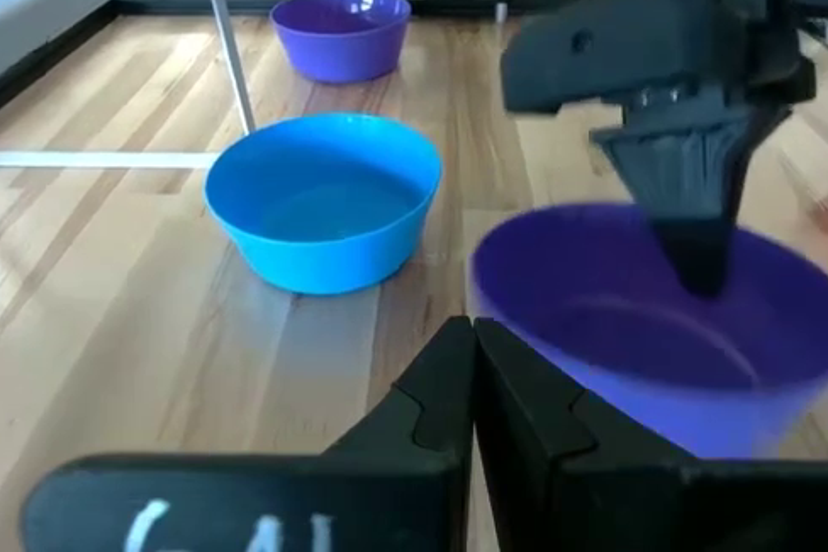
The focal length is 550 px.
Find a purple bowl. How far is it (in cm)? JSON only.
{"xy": [326, 14], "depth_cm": 51.0}
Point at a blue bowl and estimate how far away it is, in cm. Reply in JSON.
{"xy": [321, 184], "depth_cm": 34.2}
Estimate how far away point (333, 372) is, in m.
0.249
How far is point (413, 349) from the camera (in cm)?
25.8
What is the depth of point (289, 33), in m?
0.444
